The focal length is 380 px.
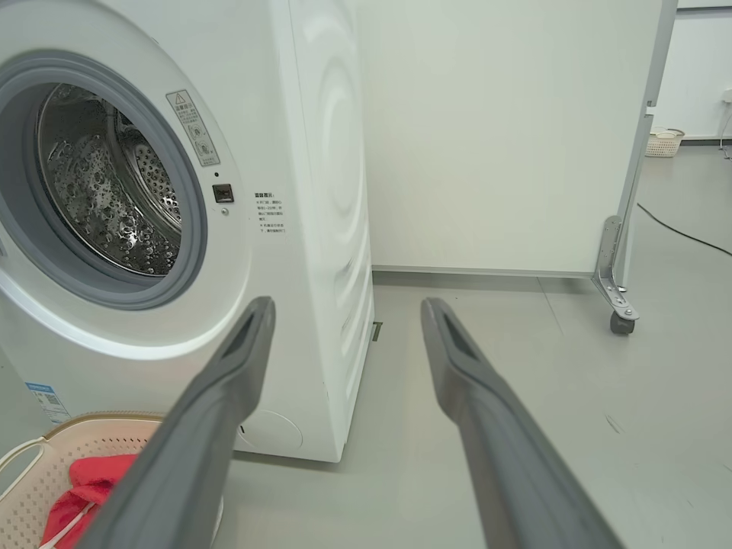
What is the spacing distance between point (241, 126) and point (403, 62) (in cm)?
64.4

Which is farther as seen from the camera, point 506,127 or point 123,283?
point 506,127

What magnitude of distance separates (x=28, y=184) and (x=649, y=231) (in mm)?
1772

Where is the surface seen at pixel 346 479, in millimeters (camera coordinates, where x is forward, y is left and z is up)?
(584, 33, -334)

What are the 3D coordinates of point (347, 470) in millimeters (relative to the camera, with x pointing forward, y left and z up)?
(598, 32, -326)

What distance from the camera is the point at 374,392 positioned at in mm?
761

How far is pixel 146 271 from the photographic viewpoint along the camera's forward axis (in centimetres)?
55.5

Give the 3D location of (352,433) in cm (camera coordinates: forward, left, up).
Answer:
(66.6, 2.7, -29.2)

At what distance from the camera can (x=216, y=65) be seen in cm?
35.3

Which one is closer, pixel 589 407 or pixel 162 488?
pixel 162 488

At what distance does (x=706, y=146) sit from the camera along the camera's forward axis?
10.066ft

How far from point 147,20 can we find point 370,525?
0.66m

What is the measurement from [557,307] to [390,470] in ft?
2.15

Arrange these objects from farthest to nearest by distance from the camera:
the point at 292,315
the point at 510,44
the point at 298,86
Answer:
the point at 510,44, the point at 292,315, the point at 298,86

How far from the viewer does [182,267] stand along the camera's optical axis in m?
0.46

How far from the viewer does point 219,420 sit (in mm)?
69

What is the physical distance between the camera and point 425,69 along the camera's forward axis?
88.5 cm

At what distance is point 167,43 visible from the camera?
1.144ft

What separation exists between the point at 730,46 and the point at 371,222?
3.31 meters

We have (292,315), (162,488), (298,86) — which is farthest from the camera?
(292,315)

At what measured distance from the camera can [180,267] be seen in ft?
1.51

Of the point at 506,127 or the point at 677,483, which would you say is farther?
the point at 506,127

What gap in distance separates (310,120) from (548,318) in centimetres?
79.6
